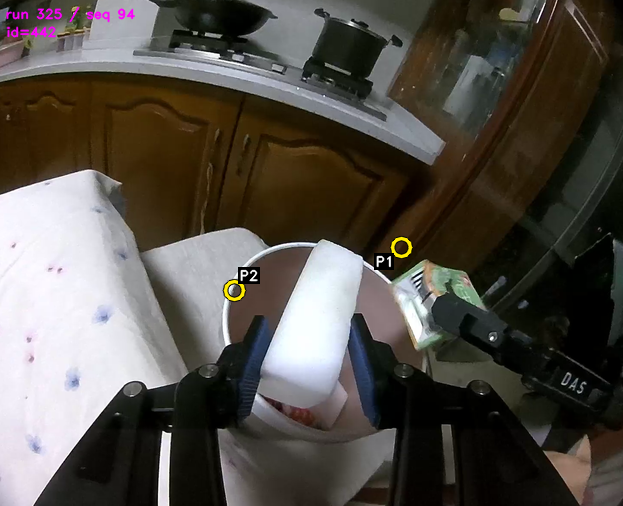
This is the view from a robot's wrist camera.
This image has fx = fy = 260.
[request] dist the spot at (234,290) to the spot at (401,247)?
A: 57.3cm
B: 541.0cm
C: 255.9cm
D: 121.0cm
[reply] A
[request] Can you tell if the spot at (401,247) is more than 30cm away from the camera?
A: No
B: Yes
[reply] B
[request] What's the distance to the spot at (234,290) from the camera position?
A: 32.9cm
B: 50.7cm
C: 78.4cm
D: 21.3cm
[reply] D
